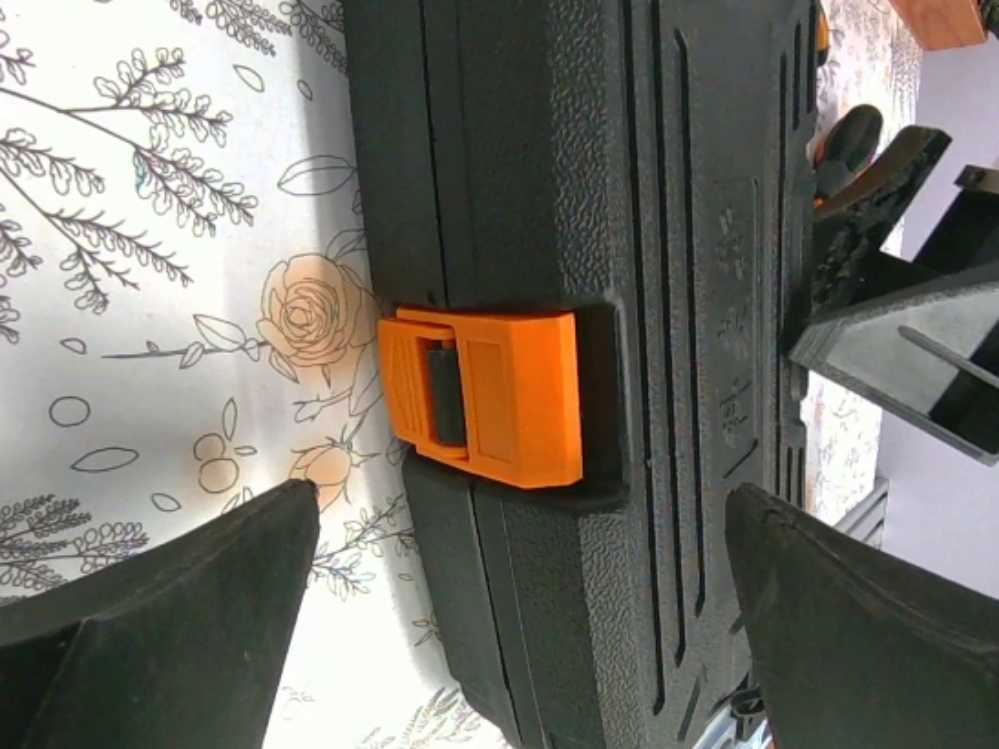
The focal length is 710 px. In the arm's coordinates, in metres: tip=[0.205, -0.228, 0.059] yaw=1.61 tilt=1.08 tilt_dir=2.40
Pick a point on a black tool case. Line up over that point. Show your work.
Black tool case: at (581, 132)
Where the gripper would land: (495, 491)
Gap right in the picture ≈ 0.004 m
Gap up in the picture ≈ 0.072 m
Picture right, in the arm's axes = (cos(yaw), sin(yaw)) = (cos(1.61), sin(1.61)) = (-0.039, 0.999)
Picture up, in the arm's axes = (-sin(yaw), cos(yaw)) = (-0.999, -0.039)
Move = gap right · picture right + gap up · picture up = 0.004 · (-0.039, 0.999) + 0.072 · (-0.999, -0.039) = (-0.072, 0.001) m
New position = tip + move = (0.205, -0.228) + (-0.072, 0.001) = (0.133, -0.227) m
Length of the move = √((-0.072)² + 0.001²) = 0.072 m
Lined up before the move (within 0.02 m)? 0.072 ≥ 0.02, so no
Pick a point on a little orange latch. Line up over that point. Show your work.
Little orange latch: at (481, 388)
Where the gripper would land: (495, 491)
Gap right in the picture ≈ 0.000 m
Gap up in the picture ≈ 0.022 m
Picture right, in the arm's axes = (cos(yaw), sin(yaw)) = (cos(1.61), sin(1.61)) = (-0.039, 0.999)
Picture up, in the arm's axes = (-sin(yaw), cos(yaw)) = (-0.999, -0.039)
Move = gap right · picture right + gap up · picture up = 0.000 · (-0.039, 0.999) + 0.022 · (-0.999, -0.039) = (-0.022, -0.001) m
New position = tip + move = (0.205, -0.228) + (-0.022, -0.001) = (0.183, -0.229) m
Length of the move = √((-0.022)² + (-0.001)²) = 0.022 m
Lined up before the move (within 0.02 m)? 0.022 ≥ 0.02, so no
